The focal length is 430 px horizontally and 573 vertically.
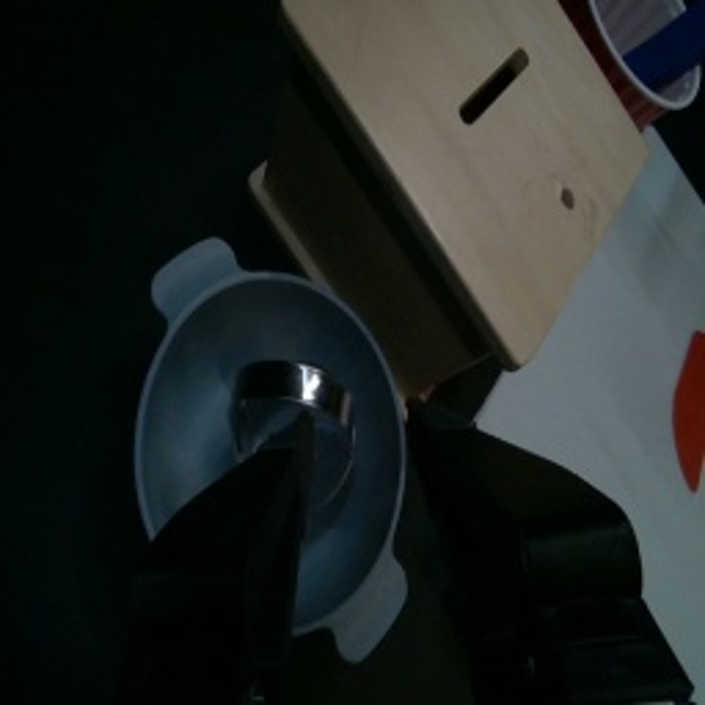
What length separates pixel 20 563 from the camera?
0.181 meters

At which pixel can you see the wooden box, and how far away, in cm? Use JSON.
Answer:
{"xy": [466, 166], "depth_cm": 17.2}

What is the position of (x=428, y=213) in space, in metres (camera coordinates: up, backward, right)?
(0.040, -0.161, 0.028)

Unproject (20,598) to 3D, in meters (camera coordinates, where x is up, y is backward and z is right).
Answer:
(-0.076, -0.179, -0.139)

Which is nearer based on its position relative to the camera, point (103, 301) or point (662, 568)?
point (103, 301)

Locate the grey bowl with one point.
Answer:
[194,414]

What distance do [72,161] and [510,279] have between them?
217 millimetres

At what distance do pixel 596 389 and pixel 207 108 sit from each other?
29.3cm

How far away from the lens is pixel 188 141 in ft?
0.792

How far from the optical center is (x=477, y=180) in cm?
17.2

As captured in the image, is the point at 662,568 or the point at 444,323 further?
the point at 662,568

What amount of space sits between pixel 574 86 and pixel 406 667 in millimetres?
233

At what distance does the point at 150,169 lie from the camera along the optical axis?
23.1 cm

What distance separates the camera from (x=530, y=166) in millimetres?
184

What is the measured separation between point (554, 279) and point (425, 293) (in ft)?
0.173

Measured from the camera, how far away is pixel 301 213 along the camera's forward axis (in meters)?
0.220

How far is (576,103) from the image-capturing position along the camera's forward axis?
202 millimetres

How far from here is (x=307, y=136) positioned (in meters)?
0.185
